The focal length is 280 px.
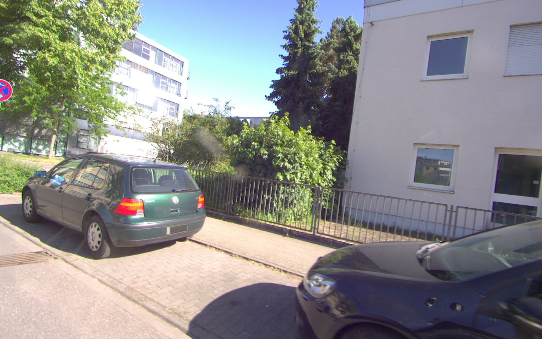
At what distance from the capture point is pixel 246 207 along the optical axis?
303 inches

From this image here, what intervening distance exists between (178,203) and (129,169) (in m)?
0.84

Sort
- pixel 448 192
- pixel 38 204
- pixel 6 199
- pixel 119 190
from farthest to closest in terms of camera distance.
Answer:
pixel 448 192, pixel 6 199, pixel 38 204, pixel 119 190

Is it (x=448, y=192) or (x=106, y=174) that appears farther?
(x=448, y=192)

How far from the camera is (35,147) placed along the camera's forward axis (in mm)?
29291

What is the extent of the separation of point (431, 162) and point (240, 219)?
890cm

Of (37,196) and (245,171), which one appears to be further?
(245,171)

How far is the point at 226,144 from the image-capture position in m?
20.1

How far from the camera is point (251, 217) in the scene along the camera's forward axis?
714 centimetres

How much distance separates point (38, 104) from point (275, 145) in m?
27.1

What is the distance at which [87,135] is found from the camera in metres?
33.9

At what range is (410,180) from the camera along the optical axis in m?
9.81

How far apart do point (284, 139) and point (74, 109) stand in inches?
1121

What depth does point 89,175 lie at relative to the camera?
4.64m

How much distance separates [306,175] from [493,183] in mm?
6193

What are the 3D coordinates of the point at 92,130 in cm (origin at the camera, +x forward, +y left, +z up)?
(3225, 2081, 519)

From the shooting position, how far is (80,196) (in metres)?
4.18

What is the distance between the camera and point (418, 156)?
32.0 feet

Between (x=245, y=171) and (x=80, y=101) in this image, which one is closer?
(x=245, y=171)

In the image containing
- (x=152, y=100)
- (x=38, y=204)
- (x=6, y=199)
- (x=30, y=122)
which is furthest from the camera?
(x=152, y=100)

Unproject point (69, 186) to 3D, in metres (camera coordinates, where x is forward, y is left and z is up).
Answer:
(4.48, 3.26, -0.15)

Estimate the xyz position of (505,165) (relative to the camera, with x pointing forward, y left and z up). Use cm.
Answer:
(1161, -971, 44)

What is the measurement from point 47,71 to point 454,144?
45.1ft
